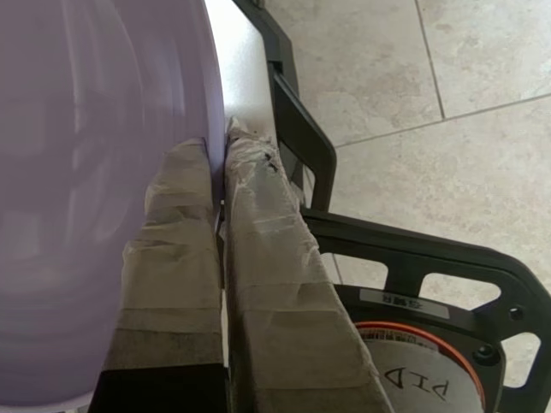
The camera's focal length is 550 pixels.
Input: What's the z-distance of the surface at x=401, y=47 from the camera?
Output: about 0.685 meters
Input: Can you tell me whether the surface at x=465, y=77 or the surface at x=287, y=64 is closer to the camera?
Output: the surface at x=287, y=64
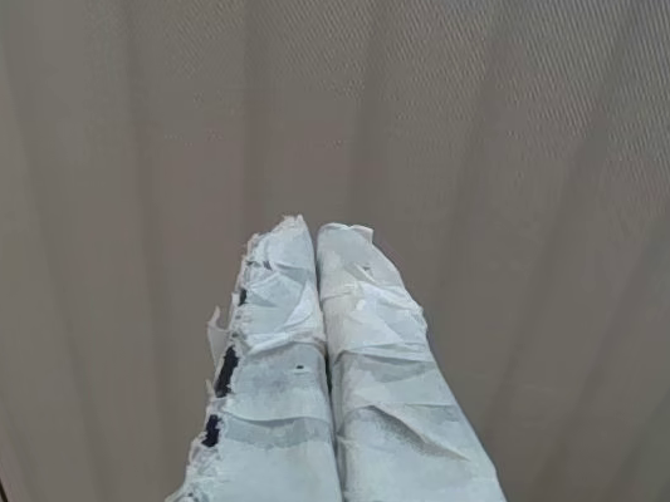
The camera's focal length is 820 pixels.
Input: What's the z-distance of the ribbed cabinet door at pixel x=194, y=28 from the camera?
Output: about 0.295 meters
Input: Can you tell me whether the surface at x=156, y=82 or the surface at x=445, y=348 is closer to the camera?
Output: the surface at x=156, y=82
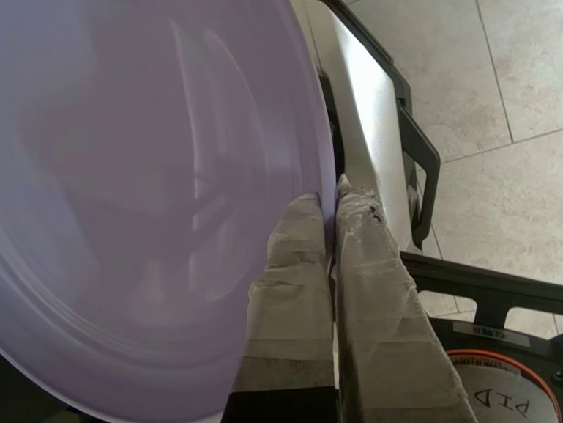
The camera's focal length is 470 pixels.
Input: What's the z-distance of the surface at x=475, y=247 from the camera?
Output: about 0.940 meters
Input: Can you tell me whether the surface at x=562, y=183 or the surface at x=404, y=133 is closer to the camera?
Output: the surface at x=404, y=133
